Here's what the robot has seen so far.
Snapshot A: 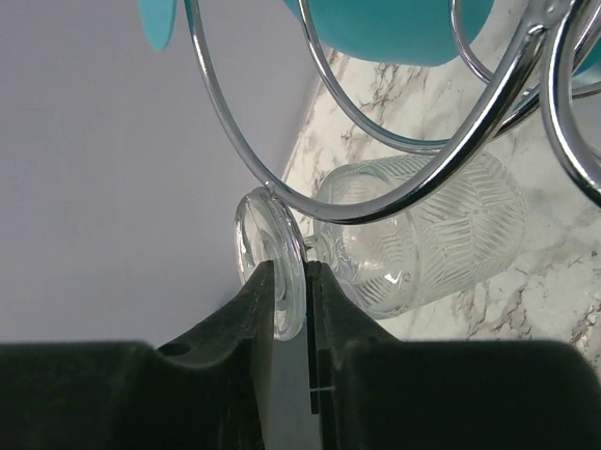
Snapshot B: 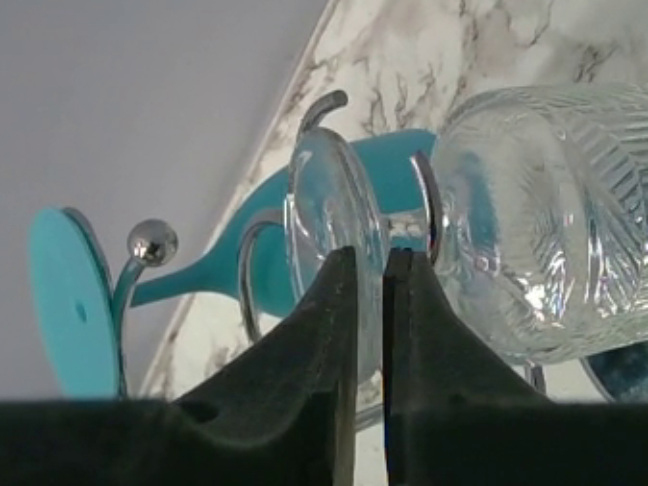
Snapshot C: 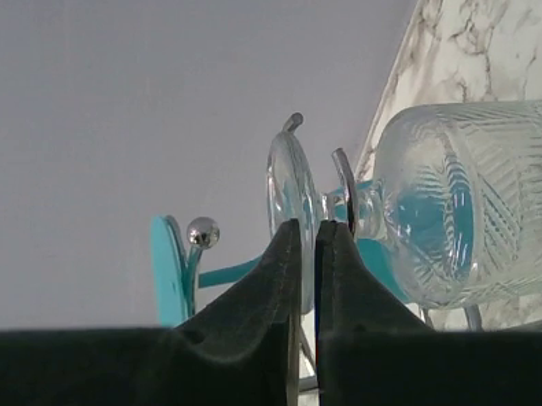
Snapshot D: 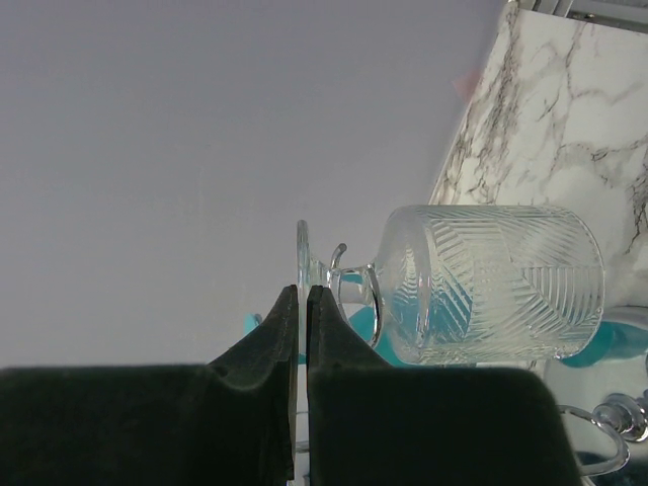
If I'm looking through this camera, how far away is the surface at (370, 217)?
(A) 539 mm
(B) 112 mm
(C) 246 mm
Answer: (A)
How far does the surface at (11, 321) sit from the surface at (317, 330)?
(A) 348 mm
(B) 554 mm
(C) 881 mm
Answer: (B)
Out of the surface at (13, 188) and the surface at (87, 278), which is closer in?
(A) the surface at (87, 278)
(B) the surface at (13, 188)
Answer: (B)
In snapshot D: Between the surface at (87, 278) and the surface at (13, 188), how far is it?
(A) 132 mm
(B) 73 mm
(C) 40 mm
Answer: (A)
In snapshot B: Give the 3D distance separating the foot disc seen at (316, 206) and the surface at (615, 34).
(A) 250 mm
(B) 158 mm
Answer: (A)
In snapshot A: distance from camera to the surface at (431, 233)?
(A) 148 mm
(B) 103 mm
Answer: (A)
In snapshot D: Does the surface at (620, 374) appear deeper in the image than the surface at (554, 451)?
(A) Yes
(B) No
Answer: (A)
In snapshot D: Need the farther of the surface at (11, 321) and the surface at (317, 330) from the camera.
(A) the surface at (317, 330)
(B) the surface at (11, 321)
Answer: (B)
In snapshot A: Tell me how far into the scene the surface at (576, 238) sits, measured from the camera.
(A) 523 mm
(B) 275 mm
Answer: (B)
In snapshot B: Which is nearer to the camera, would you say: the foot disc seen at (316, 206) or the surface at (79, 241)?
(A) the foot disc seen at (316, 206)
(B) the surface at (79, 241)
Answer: (A)
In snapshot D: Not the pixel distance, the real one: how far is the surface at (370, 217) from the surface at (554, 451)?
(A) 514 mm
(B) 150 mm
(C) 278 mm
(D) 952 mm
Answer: (A)
